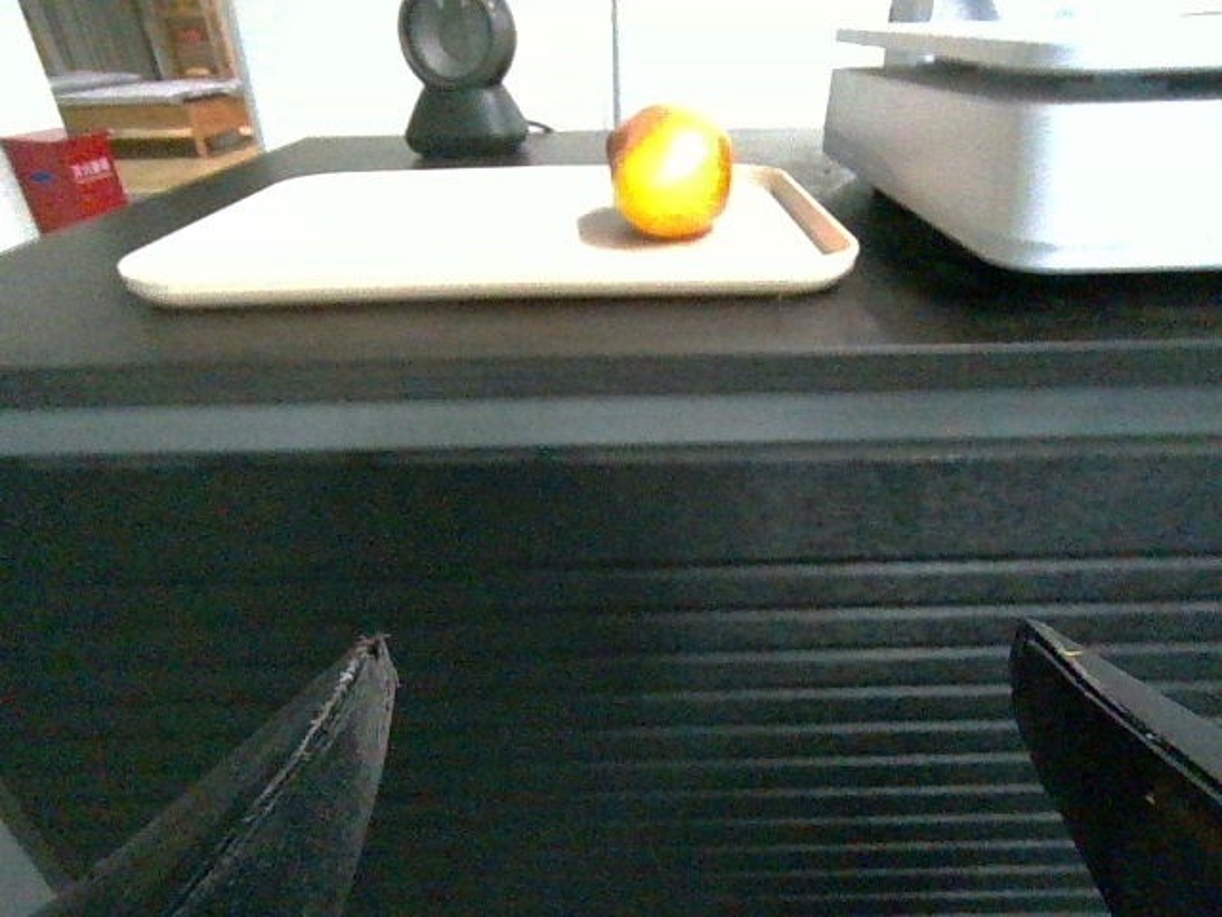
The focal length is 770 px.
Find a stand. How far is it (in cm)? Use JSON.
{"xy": [461, 77], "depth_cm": 61.2}
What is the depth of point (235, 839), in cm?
6.7
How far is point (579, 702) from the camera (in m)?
0.332
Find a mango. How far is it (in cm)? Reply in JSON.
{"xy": [671, 170], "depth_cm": 34.6}
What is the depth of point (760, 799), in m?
0.367
